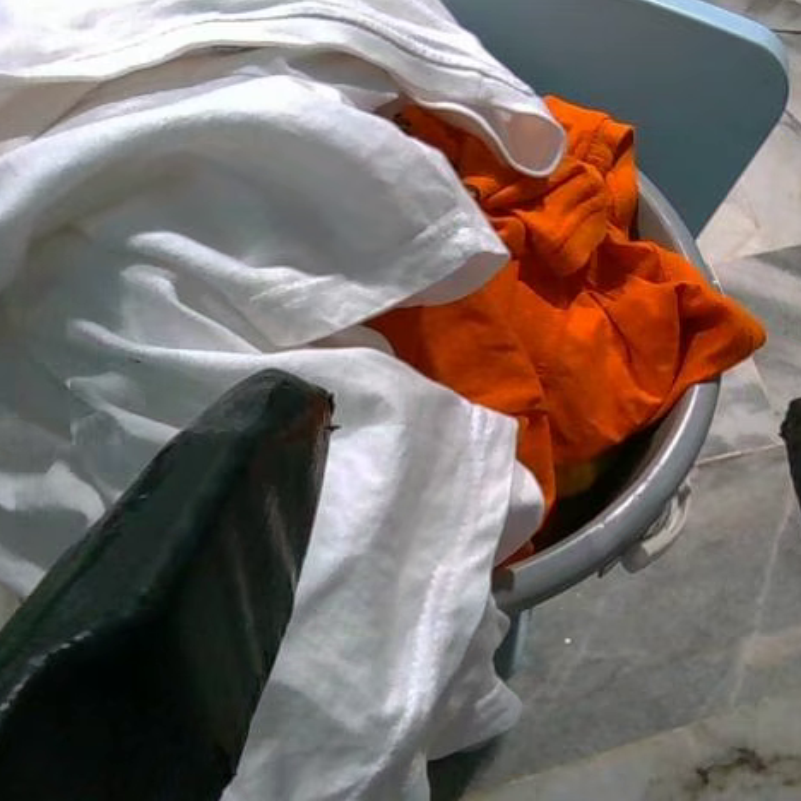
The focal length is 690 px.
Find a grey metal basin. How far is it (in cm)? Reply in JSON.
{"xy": [644, 502], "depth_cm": 27.6}
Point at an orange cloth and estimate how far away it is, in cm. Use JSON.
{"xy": [584, 295], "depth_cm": 33.8}
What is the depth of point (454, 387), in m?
0.276
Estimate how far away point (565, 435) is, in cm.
31.0
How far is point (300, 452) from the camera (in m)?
0.091
